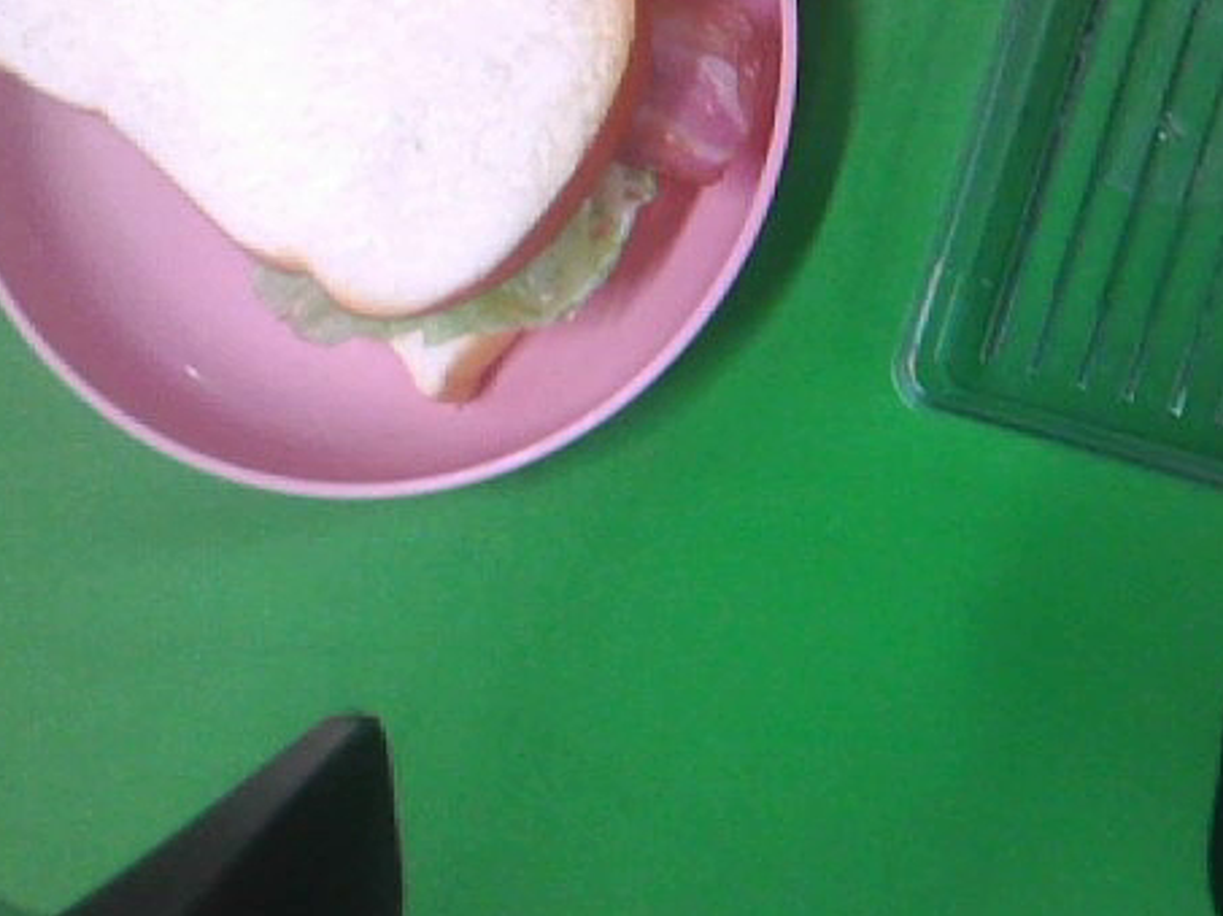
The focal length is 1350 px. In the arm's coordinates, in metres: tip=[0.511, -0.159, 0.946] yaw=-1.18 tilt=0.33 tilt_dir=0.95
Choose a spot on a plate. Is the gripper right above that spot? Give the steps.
Plate: pixel (114, 276)
Spot straight below the gripper: (914, 503)
Offset right in the image ≈ -0.198 m
Offset up in the image ≈ 0.053 m
Image right, in the arm's axes = (cos(yaw), sin(yaw)) = (cos(-1.18), sin(-1.18)) = (0.381, -0.925)
Image up, in the arm's axes = (-sin(yaw), cos(yaw)) = (0.925, 0.381)
Move = offset right * image right + offset up * image up = -0.198 * (0.381, -0.925) + 0.053 * (0.925, 0.381) = (-0.026, 0.203) m
Goal = tip + move = (0.511, -0.159) + (-0.026, 0.203) = (0.485, 0.044) m
Distance to move = sqrt((-0.026)^2 + 0.203^2) = 0.205 m
Lined up (within 0.02 m)? 0.205 >= 0.02, so no
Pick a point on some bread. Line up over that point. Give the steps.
Bread: pixel (365, 47)
Spot straight below the gripper: (914, 503)
Offset right in the image ≈ -0.113 m
Offset up in the image ≈ 0.099 m
Image right, in the arm's axes = (cos(yaw), sin(yaw)) = (cos(-1.18), sin(-1.18)) = (0.381, -0.925)
Image up, in the arm's axes = (-sin(yaw), cos(yaw)) = (0.925, 0.381)
Move = offset right * image right + offset up * image up = -0.113 * (0.381, -0.925) + 0.099 * (0.925, 0.381) = (0.049, 0.142) m
Goal = tip + move = (0.511, -0.159) + (0.049, 0.142) = (0.560, -0.017) m
Distance to move = sqrt(0.049^2 + 0.142^2) = 0.150 m
Lined up already (within 0.02 m)? 0.150 >= 0.02, so no
